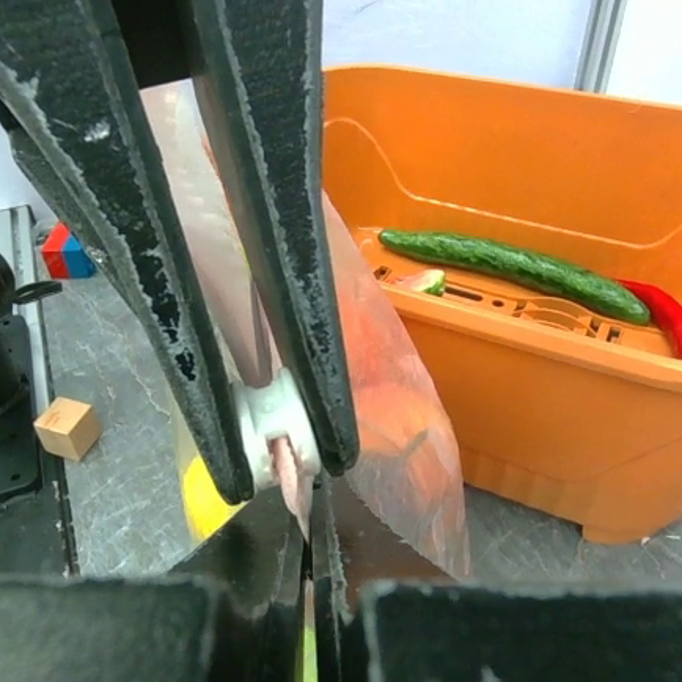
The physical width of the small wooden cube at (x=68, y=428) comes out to 4.4 cm.
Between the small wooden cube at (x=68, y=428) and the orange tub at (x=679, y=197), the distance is 46.4 cm.
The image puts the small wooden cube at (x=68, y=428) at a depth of 46.4 cm.
